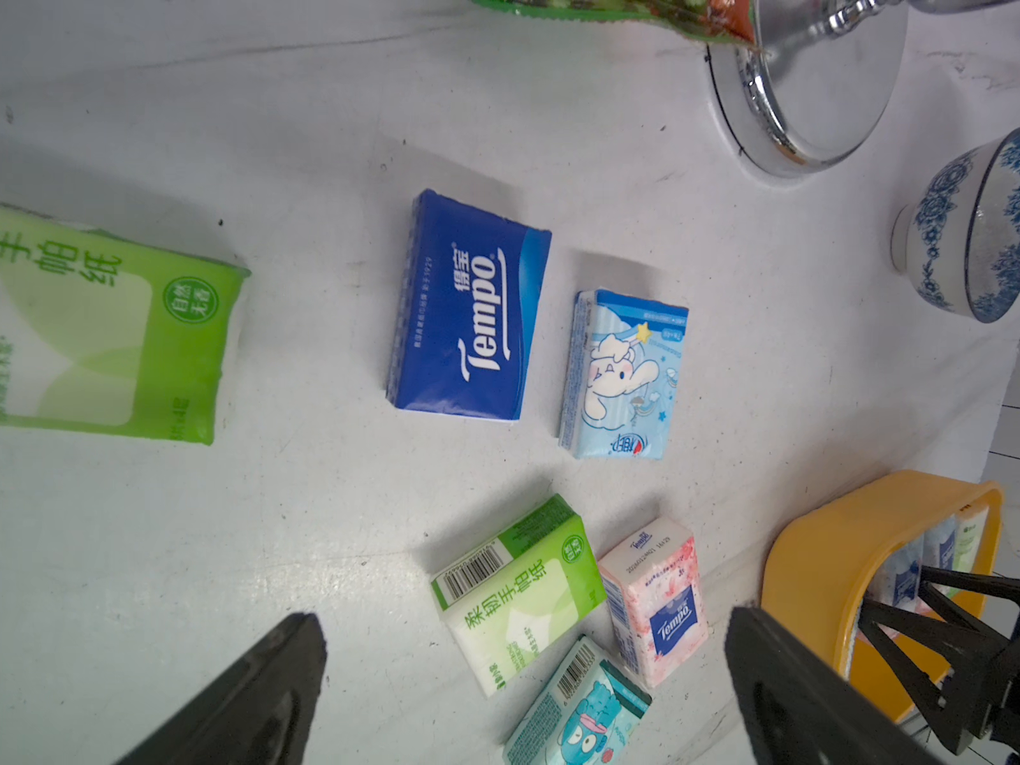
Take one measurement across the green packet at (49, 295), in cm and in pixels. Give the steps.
Actual span ~ 5.0 cm
Edge pixels: (24, 426), (64, 225)
Span in the image = sqrt((64 - 24)**2 + (426 - 225)**2) = 205 px
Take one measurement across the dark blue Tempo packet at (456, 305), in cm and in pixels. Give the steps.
Actual span ~ 5.2 cm
Edge pixels: (402, 297), (536, 317)
Span in the image = sqrt((536 - 402)**2 + (317 - 297)**2) = 135 px
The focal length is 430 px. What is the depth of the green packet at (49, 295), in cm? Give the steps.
Depth = focal length * actual span / span in the image = 430 * 5.0 / 205 = 10.5 cm
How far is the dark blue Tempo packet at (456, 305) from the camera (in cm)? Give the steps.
Depth = focal length * actual span / span in the image = 430 * 5.2 / 135 = 16.6 cm
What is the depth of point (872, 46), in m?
0.240
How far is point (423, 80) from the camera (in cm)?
16.3
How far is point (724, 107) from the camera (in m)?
0.227
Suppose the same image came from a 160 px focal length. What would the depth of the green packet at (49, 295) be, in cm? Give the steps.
Depth = focal length * actual span / span in the image = 160 * 5.0 / 205 = 3.9 cm
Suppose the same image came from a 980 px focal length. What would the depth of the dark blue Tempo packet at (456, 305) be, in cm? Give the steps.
Depth = focal length * actual span / span in the image = 980 * 5.2 / 135 = 37.7 cm
